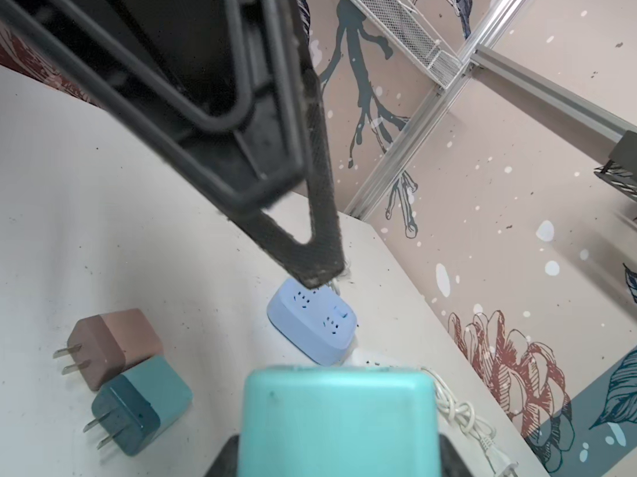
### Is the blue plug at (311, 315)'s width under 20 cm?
yep

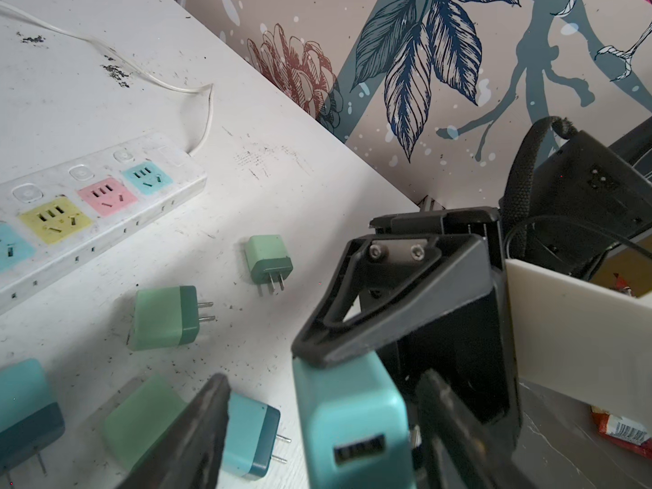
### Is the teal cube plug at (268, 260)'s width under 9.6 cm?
yep

